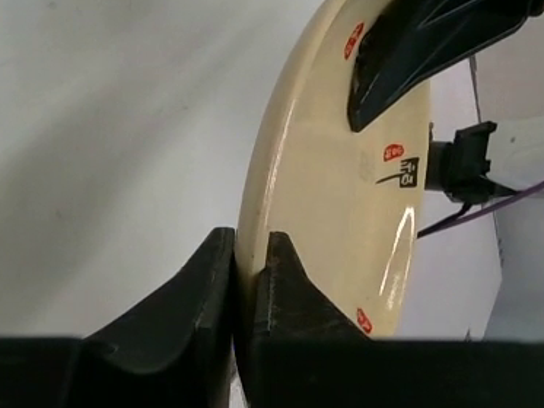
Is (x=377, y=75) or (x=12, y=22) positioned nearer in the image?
(x=377, y=75)

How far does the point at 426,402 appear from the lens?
3.3 centimetres

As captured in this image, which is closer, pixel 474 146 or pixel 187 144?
pixel 187 144

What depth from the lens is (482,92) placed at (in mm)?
945

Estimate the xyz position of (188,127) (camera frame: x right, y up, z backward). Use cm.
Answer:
(-6.1, 5.7, -42.2)

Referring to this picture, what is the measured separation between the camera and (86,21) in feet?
1.124

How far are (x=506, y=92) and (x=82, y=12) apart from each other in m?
0.768

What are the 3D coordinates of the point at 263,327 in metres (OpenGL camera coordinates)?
(-0.001, -0.018, -0.086)

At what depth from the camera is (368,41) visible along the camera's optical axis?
0.592ft

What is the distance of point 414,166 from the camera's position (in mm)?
233

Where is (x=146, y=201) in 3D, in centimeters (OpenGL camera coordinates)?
(-8.6, 0.2, -39.6)

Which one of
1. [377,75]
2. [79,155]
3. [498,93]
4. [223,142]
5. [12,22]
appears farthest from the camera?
[498,93]

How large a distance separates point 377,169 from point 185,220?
0.235m

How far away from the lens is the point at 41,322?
338mm

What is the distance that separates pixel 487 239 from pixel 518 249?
120 mm

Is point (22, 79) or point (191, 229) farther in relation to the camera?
point (191, 229)

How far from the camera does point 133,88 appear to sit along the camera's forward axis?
14.82 inches

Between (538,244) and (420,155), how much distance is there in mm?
1035

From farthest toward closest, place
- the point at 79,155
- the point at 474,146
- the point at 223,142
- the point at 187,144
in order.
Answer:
the point at 474,146 → the point at 223,142 → the point at 187,144 → the point at 79,155

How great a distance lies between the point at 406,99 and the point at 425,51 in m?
0.036

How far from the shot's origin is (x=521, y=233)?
3.779 feet

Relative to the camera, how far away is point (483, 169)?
2.026 feet

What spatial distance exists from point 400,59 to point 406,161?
59 mm
